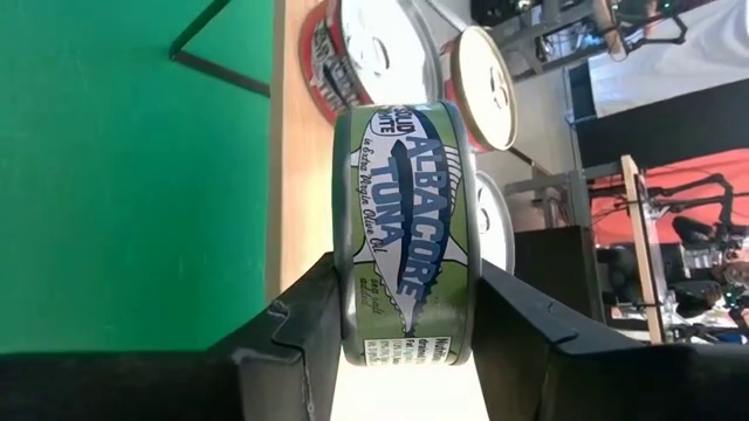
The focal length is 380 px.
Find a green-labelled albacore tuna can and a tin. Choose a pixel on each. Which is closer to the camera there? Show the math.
Green-labelled albacore tuna can: pixel (404, 179), depth ≈ 9.0 cm
Tin: pixel (495, 221), depth ≈ 26.4 cm
Depths: 9.0 < 26.4
Closer to the camera: green-labelled albacore tuna can
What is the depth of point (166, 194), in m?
0.275
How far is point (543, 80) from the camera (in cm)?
408.5
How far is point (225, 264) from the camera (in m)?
0.300
